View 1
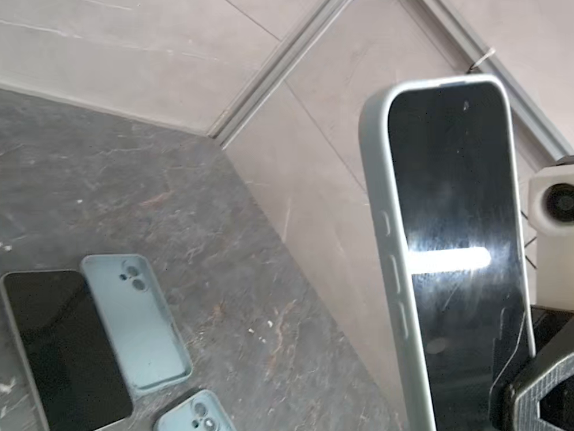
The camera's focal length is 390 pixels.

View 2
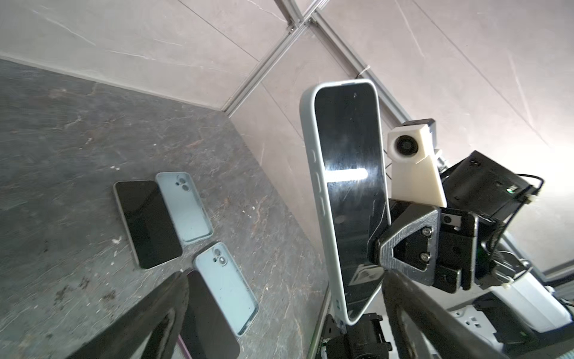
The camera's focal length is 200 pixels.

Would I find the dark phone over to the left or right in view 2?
left
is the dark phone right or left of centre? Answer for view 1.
left
